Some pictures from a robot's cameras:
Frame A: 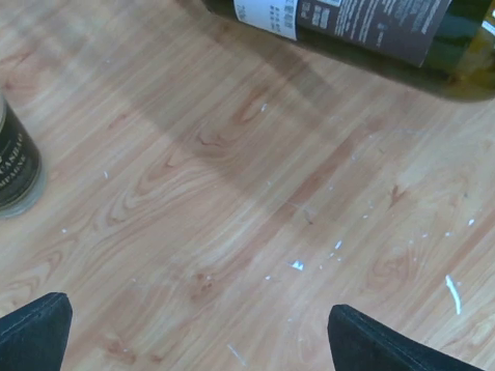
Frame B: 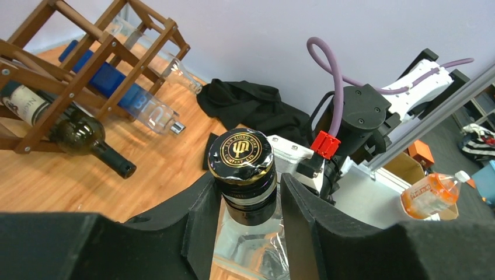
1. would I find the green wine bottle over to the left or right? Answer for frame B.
left
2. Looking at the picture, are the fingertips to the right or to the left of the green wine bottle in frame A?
left
